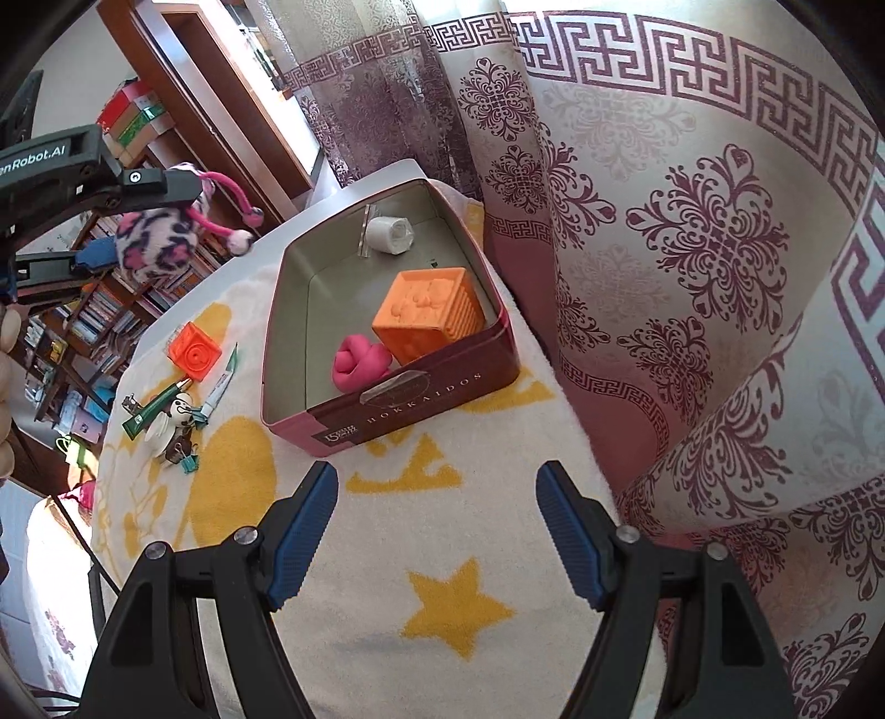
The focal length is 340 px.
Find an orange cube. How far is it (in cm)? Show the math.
Pixel: (431, 308)
Opposite edges: (374, 331), (472, 287)
Size in pixels = sqrt((472 - 374)^2 + (331 - 287)^2) = 107 px
Physical size: about 7.2 cm
Depth = focal length * physical size / size in pixels = 340 * 7.2 / 107 = 22.9 cm
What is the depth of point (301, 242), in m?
0.343
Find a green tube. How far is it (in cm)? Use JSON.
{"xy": [155, 405], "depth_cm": 33.9}
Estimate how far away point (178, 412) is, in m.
0.321
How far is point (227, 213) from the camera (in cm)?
120.4
